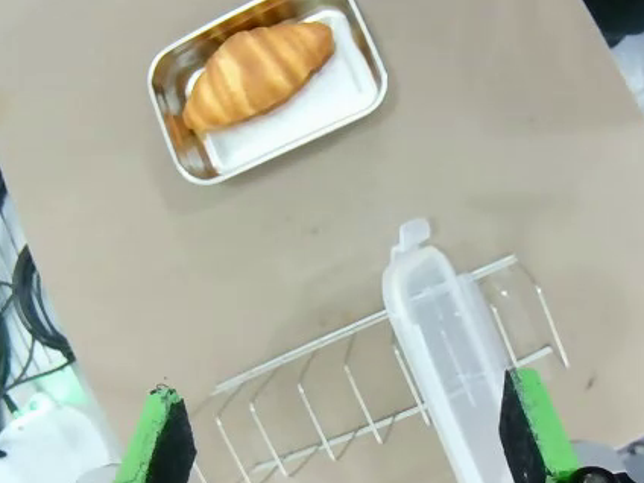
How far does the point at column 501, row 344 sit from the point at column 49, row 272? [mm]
461 mm
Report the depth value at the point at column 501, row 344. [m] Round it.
0.45 m
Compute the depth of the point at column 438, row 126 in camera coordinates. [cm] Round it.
45 cm
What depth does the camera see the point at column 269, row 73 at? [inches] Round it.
17 in
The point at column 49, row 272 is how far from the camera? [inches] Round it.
21 in
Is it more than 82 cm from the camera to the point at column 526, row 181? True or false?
false
